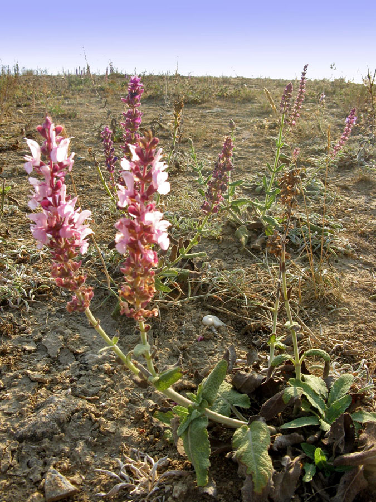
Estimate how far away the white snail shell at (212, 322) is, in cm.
60.3
